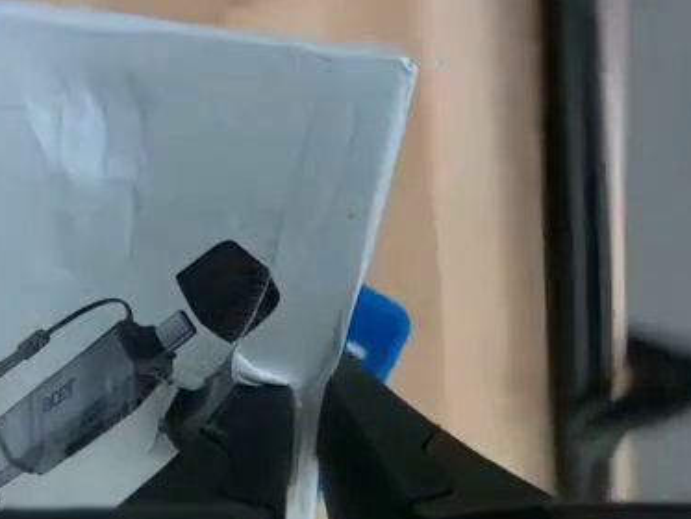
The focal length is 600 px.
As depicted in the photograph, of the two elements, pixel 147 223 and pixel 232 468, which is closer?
pixel 232 468

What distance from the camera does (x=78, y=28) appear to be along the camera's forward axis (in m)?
0.077

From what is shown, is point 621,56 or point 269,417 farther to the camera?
point 621,56

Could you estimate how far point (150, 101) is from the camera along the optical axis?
0.265 ft

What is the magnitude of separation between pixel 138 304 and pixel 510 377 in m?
0.233

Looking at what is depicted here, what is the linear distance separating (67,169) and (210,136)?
22 millimetres

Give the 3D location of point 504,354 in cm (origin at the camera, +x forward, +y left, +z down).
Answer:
(29.0, -7.2, 4.4)

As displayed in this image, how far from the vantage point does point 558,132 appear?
0.284 metres

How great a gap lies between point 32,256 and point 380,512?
0.203 feet

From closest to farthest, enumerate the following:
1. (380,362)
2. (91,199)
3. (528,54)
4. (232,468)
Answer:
(232,468), (91,199), (380,362), (528,54)

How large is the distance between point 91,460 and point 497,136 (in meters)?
0.230

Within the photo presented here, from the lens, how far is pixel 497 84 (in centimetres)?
27.7

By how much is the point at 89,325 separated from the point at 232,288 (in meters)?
0.024

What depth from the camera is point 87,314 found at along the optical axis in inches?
3.55

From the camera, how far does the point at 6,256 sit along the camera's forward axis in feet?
0.282

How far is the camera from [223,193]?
86mm

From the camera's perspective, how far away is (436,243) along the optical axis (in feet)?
0.899

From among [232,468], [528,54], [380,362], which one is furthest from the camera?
[528,54]

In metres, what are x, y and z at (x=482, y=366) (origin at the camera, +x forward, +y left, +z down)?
(0.286, -0.061, 0.049)

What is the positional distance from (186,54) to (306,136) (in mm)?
19

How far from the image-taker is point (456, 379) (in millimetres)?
283

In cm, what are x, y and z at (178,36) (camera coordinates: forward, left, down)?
(7.9, 2.2, -3.0)
